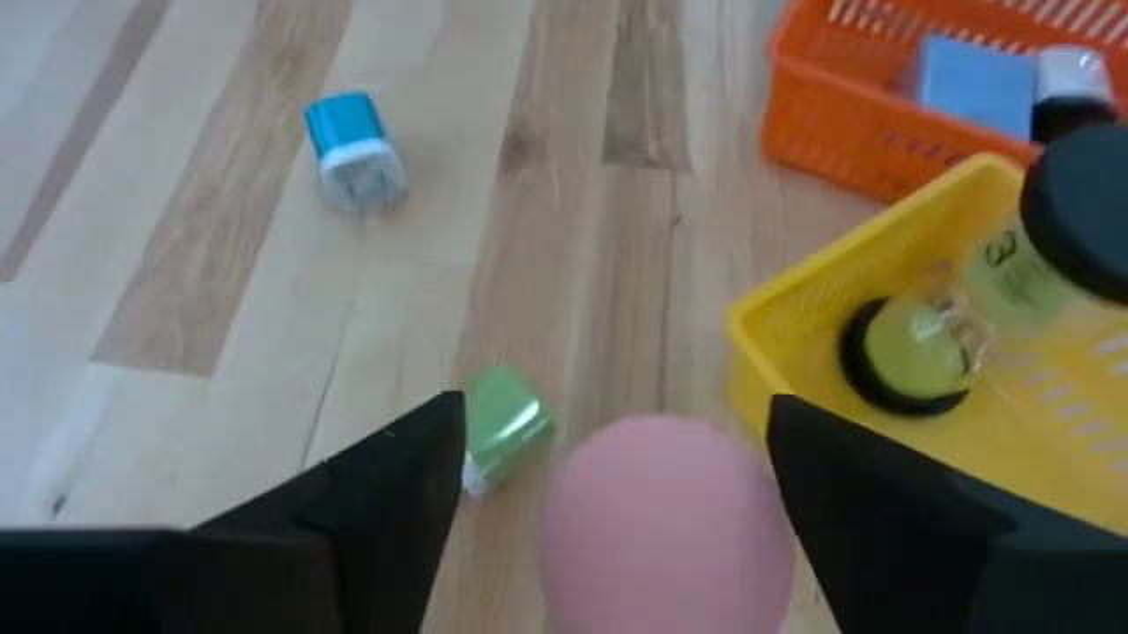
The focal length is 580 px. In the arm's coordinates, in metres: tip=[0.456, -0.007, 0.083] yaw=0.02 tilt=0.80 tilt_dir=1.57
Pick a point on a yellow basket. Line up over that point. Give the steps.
Yellow basket: pixel (1035, 430)
Where the gripper would land: (590, 494)
Error right in the image: about 0.157 m
Error up in the image: about 0.022 m
Image right, in the arm's axes = (cos(yaw), sin(yaw)) = (cos(0.02), sin(0.02)) = (1.000, 0.020)
Image up, in the arm's axes = (-sin(yaw), cos(yaw)) = (-0.020, 1.000)
Move = error right * image right + error up * image up = 0.157 * (1.000, 0.020) + 0.022 * (-0.020, 1.000) = (0.157, 0.025) m
Goal = tip + move = (0.456, -0.007) + (0.157, 0.025) = (0.613, 0.018) m
Distance to move = sqrt(0.157^2 + 0.025^2) = 0.159 m
Lined up before moving (within 0.02 m)? 0.159 >= 0.02, so no
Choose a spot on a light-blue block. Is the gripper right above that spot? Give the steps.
Light-blue block: pixel (970, 80)
Where the gripper would land: (590, 494)
Error right in the image: about 0.154 m
Error up in the image: about 0.158 m
Image right, in the arm's axes = (cos(yaw), sin(yaw)) = (cos(0.02), sin(0.02)) = (1.000, 0.020)
Image up, in the arm's axes = (-sin(yaw), cos(yaw)) = (-0.020, 1.000)
Move = error right * image right + error up * image up = 0.154 * (1.000, 0.020) + 0.158 * (-0.020, 1.000) = (0.151, 0.161) m
Goal = tip + move = (0.456, -0.007) + (0.151, 0.161) = (0.607, 0.154) m
Distance to move = sqrt(0.151^2 + 0.161^2) = 0.221 m
Lined up (within 0.02 m)? 0.221 >= 0.02, so no
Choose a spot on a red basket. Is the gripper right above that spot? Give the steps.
Red basket: pixel (848, 131)
Where the gripper would land: (590, 494)
Error right in the image: about 0.096 m
Error up in the image: about 0.126 m
Image right, in the arm's axes = (cos(yaw), sin(yaw)) = (cos(0.02), sin(0.02)) = (1.000, 0.020)
Image up, in the arm's axes = (-sin(yaw), cos(yaw)) = (-0.020, 1.000)
Move = error right * image right + error up * image up = 0.096 * (1.000, 0.020) + 0.126 * (-0.020, 1.000) = (0.093, 0.128) m
Goal = tip + move = (0.456, -0.007) + (0.093, 0.128) = (0.549, 0.121) m
Distance to move = sqrt(0.093^2 + 0.128^2) = 0.158 m
Lined up (within 0.02 m)? 0.158 >= 0.02, so no
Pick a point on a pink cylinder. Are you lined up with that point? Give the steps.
Pink cylinder: pixel (667, 548)
Where the gripper would land: (590, 494)
Error right in the image: about 0.005 m
Error up in the image: about -0.023 m
Image right, in the arm's axes = (cos(yaw), sin(yaw)) = (cos(0.02), sin(0.02)) = (1.000, 0.020)
Image up, in the arm's axes = (-sin(yaw), cos(yaw)) = (-0.020, 1.000)
Move = error right * image right + error up * image up = 0.005 * (1.000, 0.020) + (-0.023) * (-0.020, 1.000) = (0.005, -0.023) m
Goal = tip + move = (0.456, -0.007) + (0.005, -0.023) = (0.461, -0.030) m
Distance to move = sqrt(0.005^2 + (-0.023)^2) = 0.024 m
Lined up (within 0.02 m)? 0.024 >= 0.02, so no
